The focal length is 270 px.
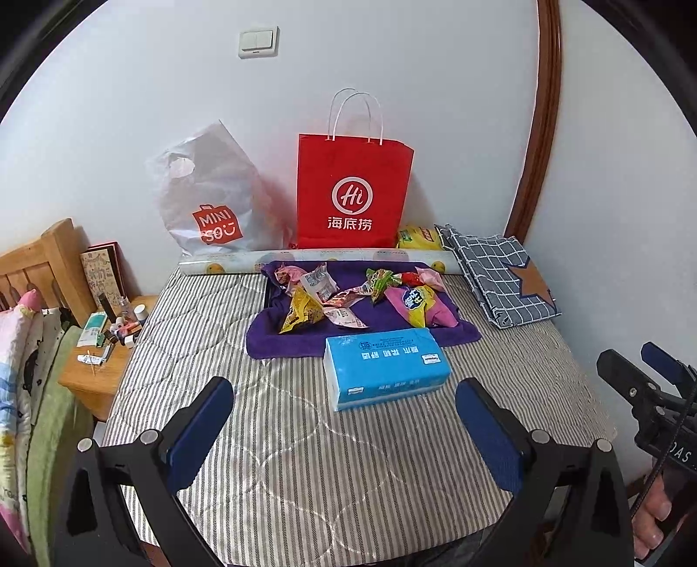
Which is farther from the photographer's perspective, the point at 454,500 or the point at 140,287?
the point at 140,287

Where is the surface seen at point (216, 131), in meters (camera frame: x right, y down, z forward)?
(-0.221, -0.295, 0.353)

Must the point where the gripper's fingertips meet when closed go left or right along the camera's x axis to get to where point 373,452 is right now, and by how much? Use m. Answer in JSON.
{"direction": "right", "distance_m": 0.036}

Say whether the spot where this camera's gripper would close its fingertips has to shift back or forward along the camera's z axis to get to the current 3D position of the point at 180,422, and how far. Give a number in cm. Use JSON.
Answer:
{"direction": "back", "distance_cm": 6.0}

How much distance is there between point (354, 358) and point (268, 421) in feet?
0.45

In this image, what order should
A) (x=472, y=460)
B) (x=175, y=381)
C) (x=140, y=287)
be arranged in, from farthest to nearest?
(x=140, y=287) > (x=175, y=381) > (x=472, y=460)

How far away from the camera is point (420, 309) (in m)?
0.43

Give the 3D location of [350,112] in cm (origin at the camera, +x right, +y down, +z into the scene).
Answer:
(1.4, -44.6, 51.0)

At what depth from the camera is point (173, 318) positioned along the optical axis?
426 millimetres

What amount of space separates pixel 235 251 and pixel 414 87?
22.80 inches

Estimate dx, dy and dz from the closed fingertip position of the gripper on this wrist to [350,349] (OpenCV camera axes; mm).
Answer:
(7, 24, 210)

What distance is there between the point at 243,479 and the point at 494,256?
0.72 metres

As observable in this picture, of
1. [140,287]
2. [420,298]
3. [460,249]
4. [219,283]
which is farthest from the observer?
[140,287]

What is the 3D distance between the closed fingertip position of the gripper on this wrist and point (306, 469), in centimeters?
21.4

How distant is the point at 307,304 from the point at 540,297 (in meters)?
0.57

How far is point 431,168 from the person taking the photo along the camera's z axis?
624 mm

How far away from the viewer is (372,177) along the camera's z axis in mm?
500

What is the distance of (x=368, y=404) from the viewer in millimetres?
335

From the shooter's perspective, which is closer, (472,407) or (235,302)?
(472,407)

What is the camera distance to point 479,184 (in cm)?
66.4

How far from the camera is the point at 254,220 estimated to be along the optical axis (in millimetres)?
497

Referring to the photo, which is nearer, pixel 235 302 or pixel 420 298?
pixel 420 298

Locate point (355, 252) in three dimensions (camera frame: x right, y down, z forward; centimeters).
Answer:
(2.2, -10.8, 56.1)

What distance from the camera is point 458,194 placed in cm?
67.9

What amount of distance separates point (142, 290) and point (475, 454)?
0.98 m

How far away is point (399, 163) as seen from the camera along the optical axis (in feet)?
1.57

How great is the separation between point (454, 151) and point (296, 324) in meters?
0.61
